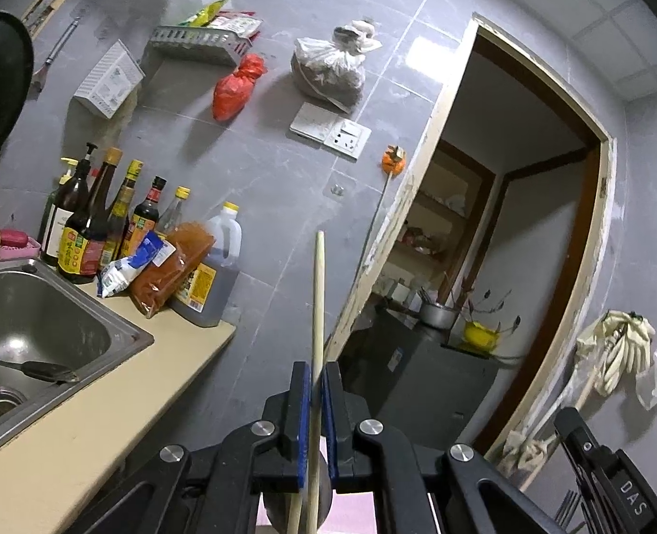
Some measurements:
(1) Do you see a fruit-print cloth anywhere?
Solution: No.
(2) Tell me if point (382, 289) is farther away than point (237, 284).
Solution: Yes.
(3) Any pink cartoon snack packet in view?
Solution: No.
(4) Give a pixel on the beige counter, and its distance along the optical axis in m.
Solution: (81, 440), 0.159 meters
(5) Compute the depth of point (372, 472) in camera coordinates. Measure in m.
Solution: 0.063 meters.
